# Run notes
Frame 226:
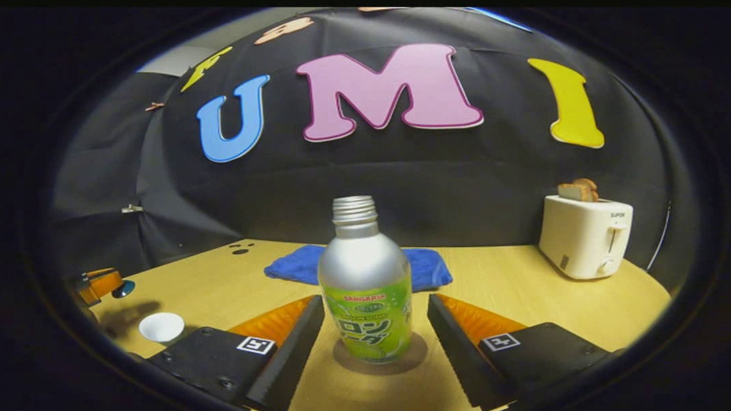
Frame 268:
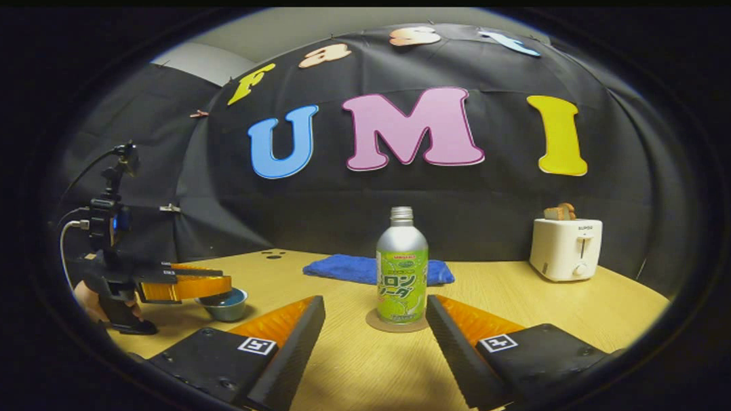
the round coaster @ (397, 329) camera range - 245mm
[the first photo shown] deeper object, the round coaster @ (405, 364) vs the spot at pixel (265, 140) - the spot at pixel (265, 140)
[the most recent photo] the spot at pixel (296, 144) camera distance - 651mm
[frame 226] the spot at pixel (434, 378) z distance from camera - 131mm
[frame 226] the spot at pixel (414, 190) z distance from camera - 442mm
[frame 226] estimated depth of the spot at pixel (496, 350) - 57mm
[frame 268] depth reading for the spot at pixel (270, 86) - 674mm
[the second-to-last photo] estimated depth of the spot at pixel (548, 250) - 313mm
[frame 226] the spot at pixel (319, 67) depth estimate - 399mm
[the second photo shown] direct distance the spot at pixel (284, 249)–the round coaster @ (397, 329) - 665mm
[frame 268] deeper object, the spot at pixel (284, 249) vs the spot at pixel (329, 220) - the spot at pixel (284, 249)
